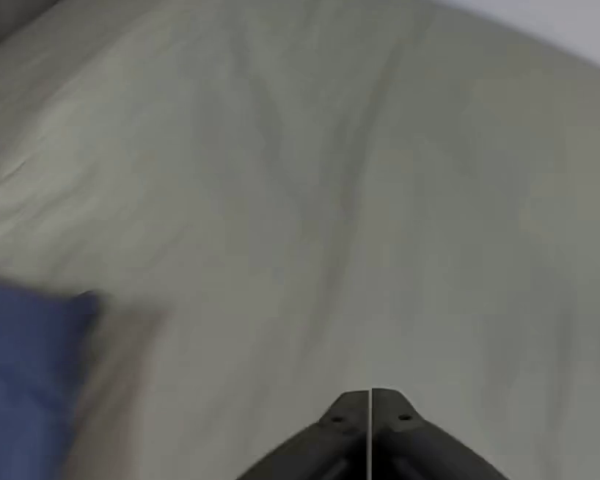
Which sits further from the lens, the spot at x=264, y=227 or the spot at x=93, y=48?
The spot at x=93, y=48.
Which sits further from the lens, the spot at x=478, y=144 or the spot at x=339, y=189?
The spot at x=478, y=144.
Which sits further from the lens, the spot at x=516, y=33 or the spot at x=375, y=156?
The spot at x=516, y=33.
